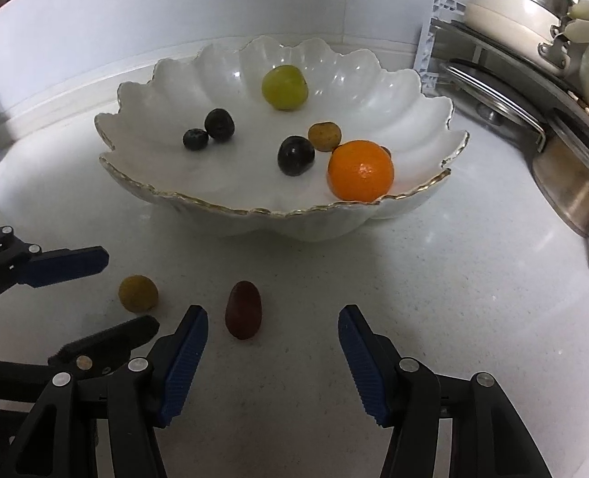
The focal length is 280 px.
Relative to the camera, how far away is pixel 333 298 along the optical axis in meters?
0.158

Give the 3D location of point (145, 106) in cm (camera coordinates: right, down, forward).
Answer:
(-13.1, -11.9, 20.2)

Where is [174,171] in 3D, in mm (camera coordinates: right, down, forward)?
(-93, -53, 198)

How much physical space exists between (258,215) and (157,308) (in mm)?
89

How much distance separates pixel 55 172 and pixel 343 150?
30.0cm

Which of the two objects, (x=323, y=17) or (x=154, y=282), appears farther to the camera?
(x=323, y=17)

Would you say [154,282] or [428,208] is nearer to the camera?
[154,282]

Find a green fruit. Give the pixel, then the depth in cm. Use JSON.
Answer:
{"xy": [284, 87], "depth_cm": 23.2}

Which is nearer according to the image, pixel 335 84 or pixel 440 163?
pixel 440 163

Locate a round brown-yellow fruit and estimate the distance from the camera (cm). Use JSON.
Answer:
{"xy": [137, 292], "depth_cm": 13.3}

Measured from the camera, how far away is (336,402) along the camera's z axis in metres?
0.123

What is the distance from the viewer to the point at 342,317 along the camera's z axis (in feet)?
0.382

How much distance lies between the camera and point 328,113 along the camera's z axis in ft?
0.859

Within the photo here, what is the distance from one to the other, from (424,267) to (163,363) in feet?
0.535

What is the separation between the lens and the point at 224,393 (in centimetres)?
12.2

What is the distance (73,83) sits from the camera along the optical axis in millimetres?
271

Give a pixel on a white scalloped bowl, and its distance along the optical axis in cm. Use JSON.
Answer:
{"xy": [414, 105], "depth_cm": 22.1}

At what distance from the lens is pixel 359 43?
1.166ft

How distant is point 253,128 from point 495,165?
0.279 m

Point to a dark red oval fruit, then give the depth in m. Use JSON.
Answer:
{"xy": [243, 315], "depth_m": 0.135}

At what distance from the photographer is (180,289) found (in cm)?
15.5
